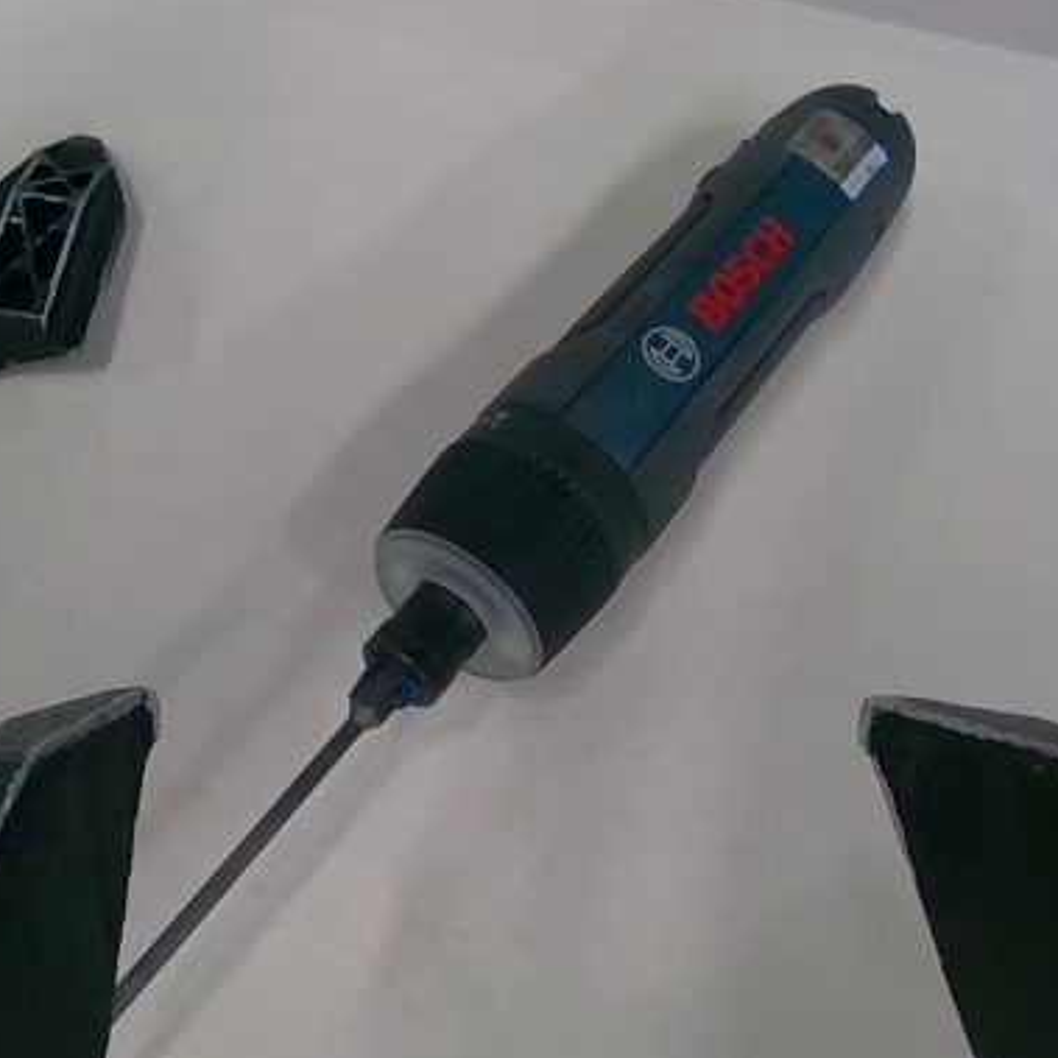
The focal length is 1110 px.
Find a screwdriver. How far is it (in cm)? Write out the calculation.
Position in the image: (517, 537)
Edges: (418, 483), (575, 629)
Size in the image = √((575 - 418)² + (629 - 483)²) = 214 px
Actual size ≈ 3.6 cm
Depth = focal length × actual size / size in the image = 1110 × 3.6 / 214 = 18.7 cm
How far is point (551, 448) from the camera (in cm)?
18.1
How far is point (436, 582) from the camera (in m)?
0.182
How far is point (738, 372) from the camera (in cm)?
20.4
